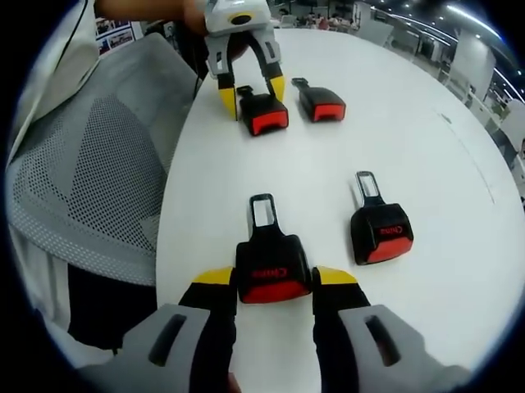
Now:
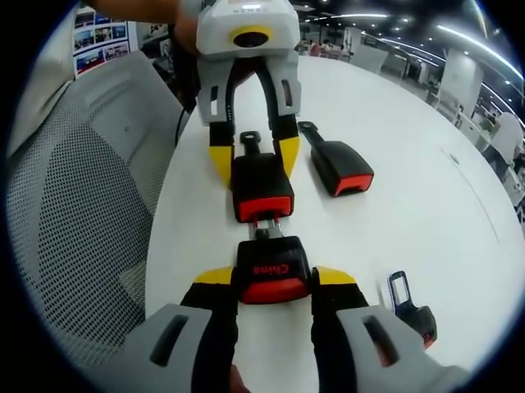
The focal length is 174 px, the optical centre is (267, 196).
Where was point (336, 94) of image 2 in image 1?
[332, 59]
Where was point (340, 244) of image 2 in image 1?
[316, 151]
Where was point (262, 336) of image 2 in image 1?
[251, 210]
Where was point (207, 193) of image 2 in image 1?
[219, 124]
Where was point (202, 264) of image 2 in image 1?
[212, 164]
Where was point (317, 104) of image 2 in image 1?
[312, 66]
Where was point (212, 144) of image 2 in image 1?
[220, 88]
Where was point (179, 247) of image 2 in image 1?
[195, 157]
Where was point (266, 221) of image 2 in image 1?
[259, 134]
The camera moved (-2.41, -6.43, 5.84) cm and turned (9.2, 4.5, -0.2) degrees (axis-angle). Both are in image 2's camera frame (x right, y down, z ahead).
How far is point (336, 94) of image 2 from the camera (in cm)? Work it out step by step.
In image 1: (332, 59)
Lens distortion: too large to triangulate
Estimated depth ~ 38.0 cm
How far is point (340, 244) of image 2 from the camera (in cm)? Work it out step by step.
In image 1: (316, 151)
Lens distortion: too large to triangulate
Estimated depth ~ 14.4 cm
